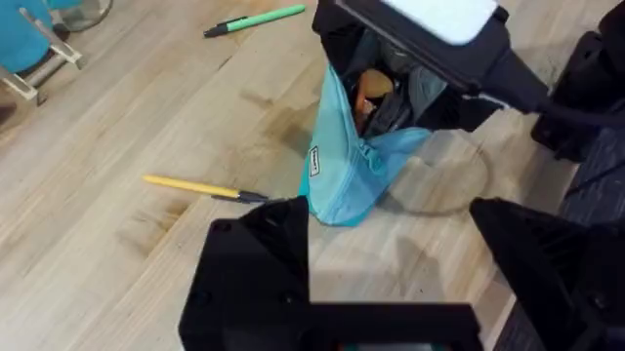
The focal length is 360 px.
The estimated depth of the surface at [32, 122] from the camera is 43.5 cm.
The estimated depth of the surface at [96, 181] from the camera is 41.4 cm.
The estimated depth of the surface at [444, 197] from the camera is 42.3 cm.
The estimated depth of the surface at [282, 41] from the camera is 48.5 cm.
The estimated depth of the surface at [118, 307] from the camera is 37.2 cm.
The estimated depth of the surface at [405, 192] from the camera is 42.3 cm.
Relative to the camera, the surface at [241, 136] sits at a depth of 43.9 cm.
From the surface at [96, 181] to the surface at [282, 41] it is 29.4 cm.
